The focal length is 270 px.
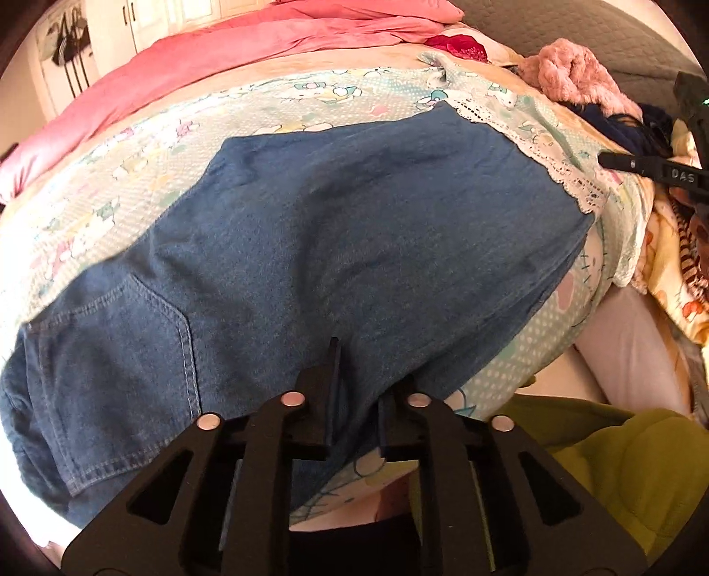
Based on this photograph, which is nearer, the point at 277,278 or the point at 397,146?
the point at 277,278

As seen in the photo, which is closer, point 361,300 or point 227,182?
point 361,300

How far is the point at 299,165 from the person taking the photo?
173 millimetres

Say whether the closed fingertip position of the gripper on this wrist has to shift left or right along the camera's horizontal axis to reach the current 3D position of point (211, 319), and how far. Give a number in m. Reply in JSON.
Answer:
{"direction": "left", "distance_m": 0.068}

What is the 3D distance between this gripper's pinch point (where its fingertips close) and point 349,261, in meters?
0.046

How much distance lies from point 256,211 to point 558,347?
22.8cm

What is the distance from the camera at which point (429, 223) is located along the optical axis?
0.498 ft

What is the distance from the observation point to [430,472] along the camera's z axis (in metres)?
0.049

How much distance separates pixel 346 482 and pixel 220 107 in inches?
17.38

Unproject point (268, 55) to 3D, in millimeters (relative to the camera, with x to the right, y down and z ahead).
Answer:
(-236, -624, 527)

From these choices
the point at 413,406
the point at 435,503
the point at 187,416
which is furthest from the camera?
the point at 187,416

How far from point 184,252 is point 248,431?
4.54 inches

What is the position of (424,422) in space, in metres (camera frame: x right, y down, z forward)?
(0.020, 0.040, 0.068)

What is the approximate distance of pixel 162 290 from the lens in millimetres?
122

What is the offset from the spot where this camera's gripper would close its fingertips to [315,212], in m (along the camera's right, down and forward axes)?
(-0.022, -0.074, 0.019)

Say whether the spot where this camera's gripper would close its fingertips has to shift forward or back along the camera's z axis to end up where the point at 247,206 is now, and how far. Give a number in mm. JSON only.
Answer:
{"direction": "forward", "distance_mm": 21}

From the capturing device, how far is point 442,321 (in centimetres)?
12.1

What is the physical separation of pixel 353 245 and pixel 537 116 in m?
0.444

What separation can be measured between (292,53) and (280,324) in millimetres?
810

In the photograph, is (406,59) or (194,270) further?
(406,59)

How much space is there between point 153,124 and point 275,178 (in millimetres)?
360

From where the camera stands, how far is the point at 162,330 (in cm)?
11.4

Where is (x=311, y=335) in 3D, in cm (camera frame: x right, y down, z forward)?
(-1.9, 2.3, 11.8)

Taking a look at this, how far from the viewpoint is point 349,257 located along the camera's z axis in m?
0.138

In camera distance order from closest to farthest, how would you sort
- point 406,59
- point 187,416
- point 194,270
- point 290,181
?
1. point 187,416
2. point 194,270
3. point 290,181
4. point 406,59

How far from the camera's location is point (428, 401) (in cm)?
7.6

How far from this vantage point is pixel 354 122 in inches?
10.03
